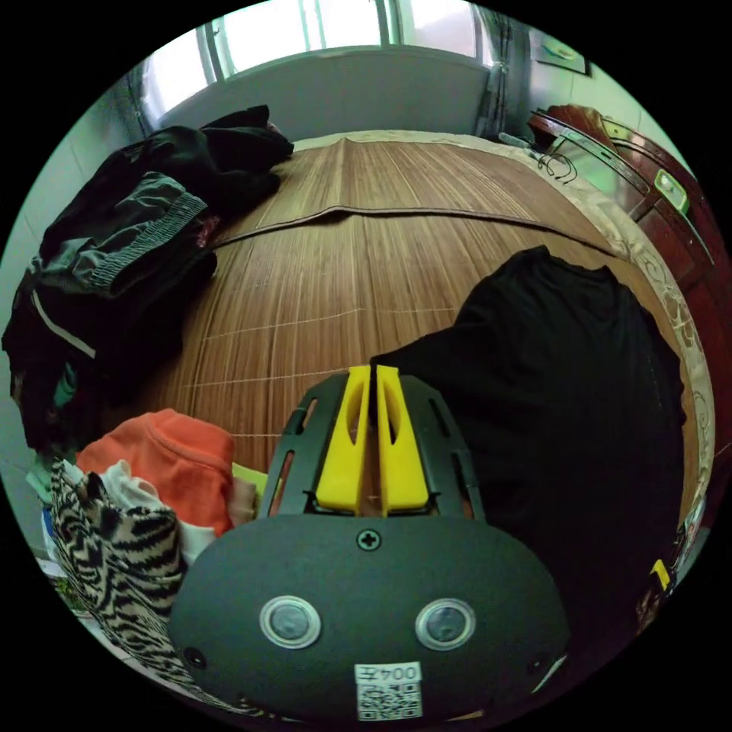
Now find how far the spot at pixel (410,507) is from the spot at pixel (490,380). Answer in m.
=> 0.165
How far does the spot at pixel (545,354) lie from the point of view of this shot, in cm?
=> 20.0
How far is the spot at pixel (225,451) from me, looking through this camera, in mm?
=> 127
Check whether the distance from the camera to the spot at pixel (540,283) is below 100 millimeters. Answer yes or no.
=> no
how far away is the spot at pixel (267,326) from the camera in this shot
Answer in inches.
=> 9.2
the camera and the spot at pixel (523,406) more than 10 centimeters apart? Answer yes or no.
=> yes
